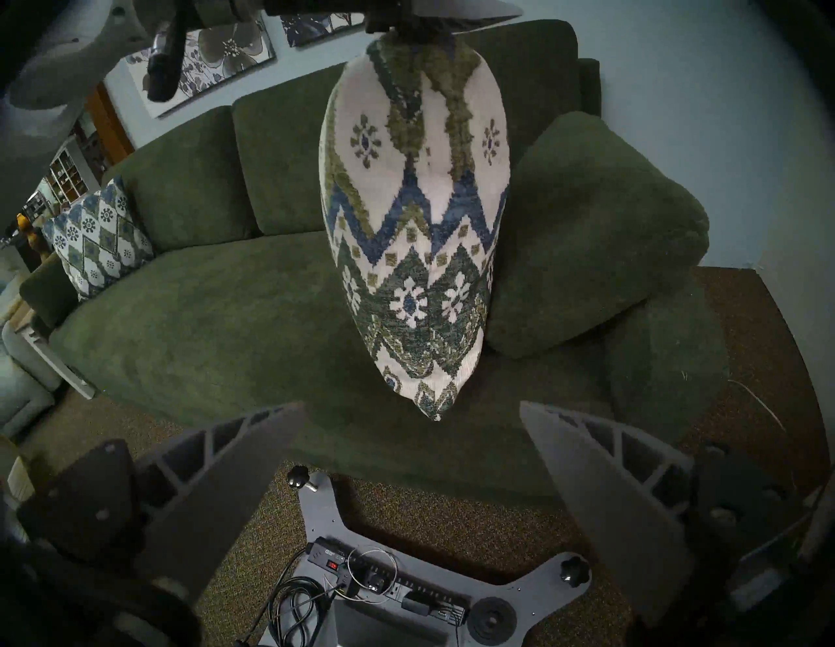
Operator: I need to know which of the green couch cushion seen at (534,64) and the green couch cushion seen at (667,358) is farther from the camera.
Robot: The green couch cushion seen at (534,64)
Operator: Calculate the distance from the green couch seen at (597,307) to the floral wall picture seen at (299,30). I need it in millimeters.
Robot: 1299 mm
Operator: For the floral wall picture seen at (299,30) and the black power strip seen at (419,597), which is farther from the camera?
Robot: The floral wall picture
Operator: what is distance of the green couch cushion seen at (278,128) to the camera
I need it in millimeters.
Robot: 852 mm
